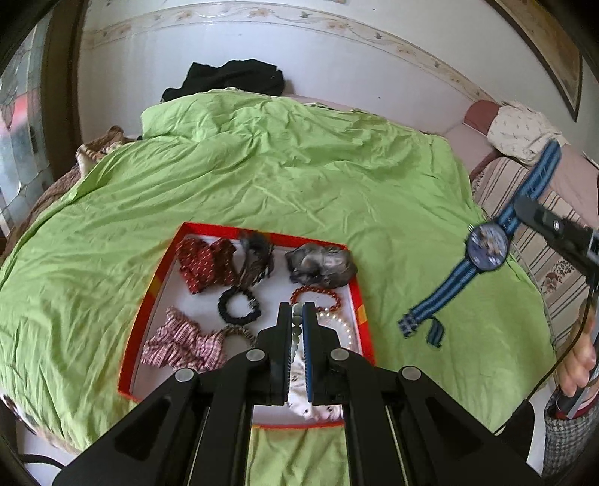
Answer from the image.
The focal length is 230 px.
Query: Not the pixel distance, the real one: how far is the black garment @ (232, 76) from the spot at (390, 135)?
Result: ~21.2 inches
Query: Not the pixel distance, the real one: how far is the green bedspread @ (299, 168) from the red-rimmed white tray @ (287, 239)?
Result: ~11.9 inches
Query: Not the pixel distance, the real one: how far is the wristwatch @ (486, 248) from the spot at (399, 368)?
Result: ~7.5 inches
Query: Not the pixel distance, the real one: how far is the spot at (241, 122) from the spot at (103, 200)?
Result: ~16.3 inches
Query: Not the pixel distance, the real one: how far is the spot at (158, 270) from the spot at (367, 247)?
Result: ~13.6 inches
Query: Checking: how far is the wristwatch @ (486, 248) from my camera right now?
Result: Approximately 5.3 inches.
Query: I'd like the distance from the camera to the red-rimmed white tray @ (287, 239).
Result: The red-rimmed white tray @ (287, 239) sits about 13.9 inches away.
